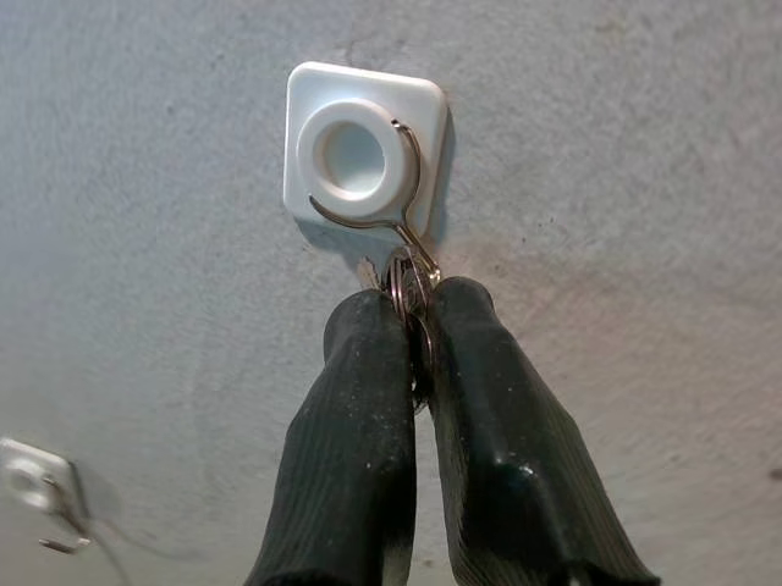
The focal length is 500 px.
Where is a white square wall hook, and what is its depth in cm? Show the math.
Pixel: (348, 159)
Edges: (286, 138), (439, 163)
Apparent span = √((439 - 286)² + (163 - 138)²) = 155 px
Real span ≈ 4.1 cm
Distance from the camera = focal length · real span / apparent span = 500 · 4.1 / 155 = 13.2 cm
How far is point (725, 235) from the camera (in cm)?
11.1
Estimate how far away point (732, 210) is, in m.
0.109
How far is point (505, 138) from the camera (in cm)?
11.7
